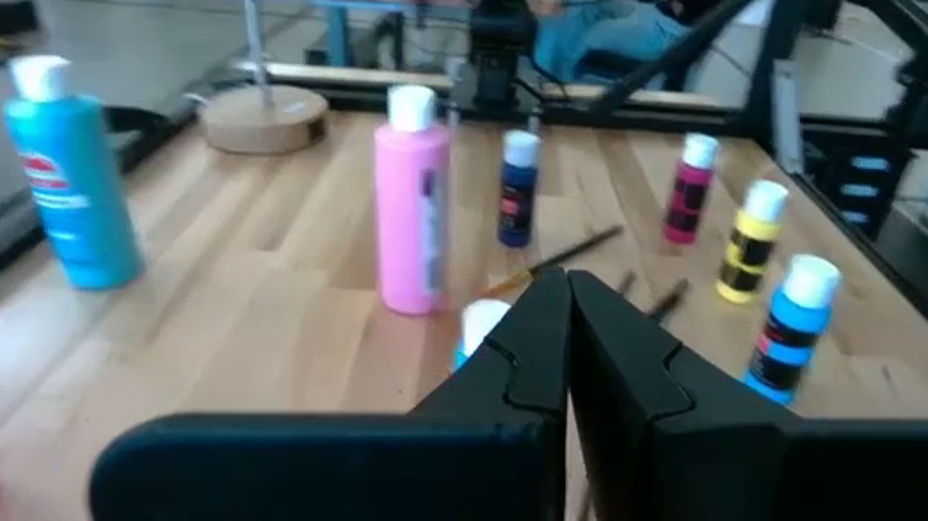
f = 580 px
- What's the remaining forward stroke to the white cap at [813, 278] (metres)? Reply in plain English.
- The forward distance from the fingertips along the gripper's pointing direction to the white cap at [813, 278] is 0.203m.
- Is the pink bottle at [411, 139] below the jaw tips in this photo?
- No.
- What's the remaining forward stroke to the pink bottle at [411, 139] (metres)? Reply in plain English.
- The forward distance from the fingertips along the gripper's pointing direction to the pink bottle at [411, 139] is 0.258m.
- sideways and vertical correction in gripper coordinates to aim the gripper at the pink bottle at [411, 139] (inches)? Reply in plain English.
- The alignment correction needed for the pink bottle at [411, 139] in the gripper's own frame is 3.1in left and 1.1in down.
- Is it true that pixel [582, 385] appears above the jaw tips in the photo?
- No.
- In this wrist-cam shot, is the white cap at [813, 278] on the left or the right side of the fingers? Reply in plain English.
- To line up with the white cap at [813, 278], the gripper must shift right.
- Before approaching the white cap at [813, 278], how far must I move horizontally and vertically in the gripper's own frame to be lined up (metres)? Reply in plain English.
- The alignment correction needed for the white cap at [813, 278] in the gripper frame is 0.160m right and 0.098m down.
